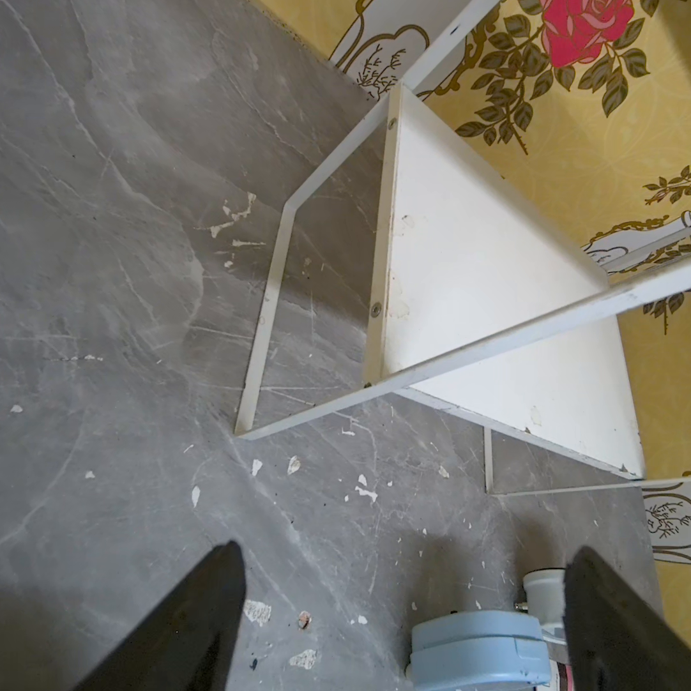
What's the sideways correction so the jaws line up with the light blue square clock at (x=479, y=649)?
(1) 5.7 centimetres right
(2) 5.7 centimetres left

(1) 5.7 centimetres right

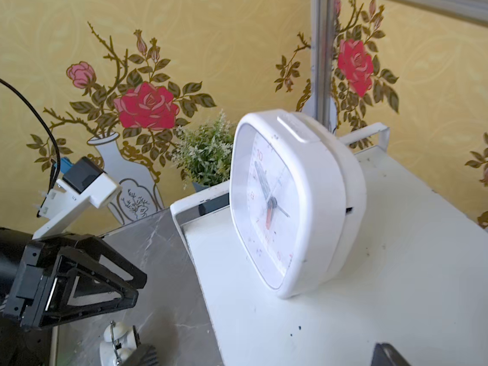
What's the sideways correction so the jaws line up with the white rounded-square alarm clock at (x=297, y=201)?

1.7 centimetres right.

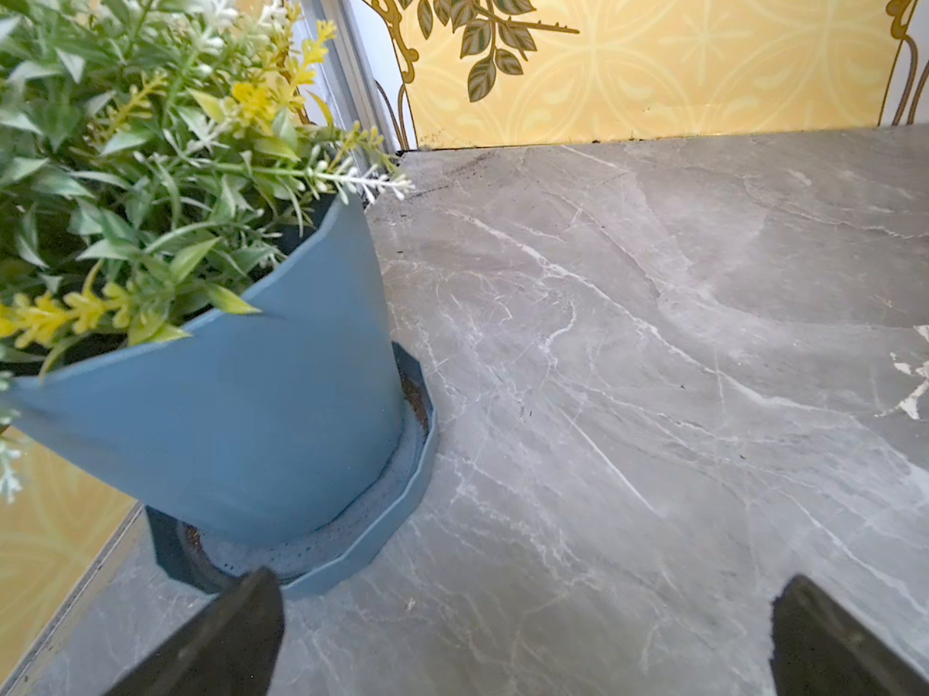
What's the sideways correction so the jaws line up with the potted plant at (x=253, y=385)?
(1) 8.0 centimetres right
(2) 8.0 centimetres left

(2) 8.0 centimetres left

